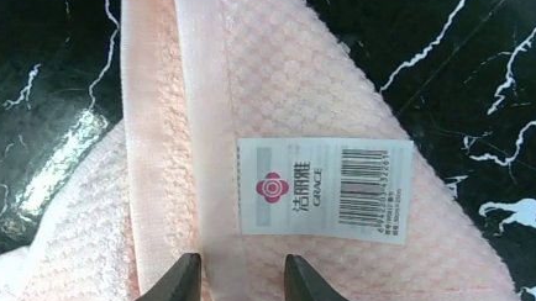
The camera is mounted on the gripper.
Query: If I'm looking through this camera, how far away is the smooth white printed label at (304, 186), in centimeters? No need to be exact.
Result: 14 cm
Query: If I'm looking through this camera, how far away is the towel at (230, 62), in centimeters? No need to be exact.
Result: 13 cm
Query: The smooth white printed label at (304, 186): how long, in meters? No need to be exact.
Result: 0.05 m
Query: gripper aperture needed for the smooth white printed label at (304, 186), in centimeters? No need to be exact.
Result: 3 cm
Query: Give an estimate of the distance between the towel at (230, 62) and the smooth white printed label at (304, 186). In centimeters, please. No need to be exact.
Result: 4 cm
